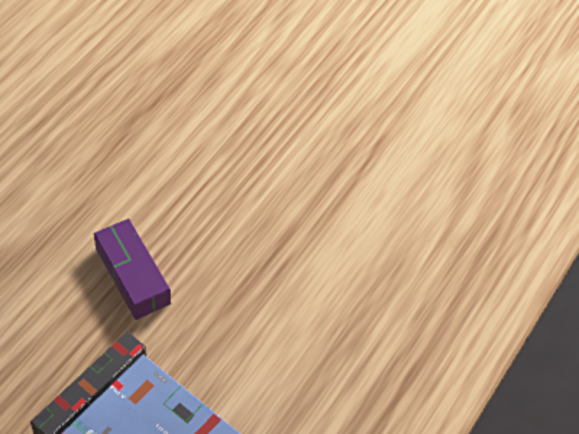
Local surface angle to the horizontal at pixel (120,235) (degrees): 0
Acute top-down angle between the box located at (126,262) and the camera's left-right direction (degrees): 60
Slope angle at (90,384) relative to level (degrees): 1
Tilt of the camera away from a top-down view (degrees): 35
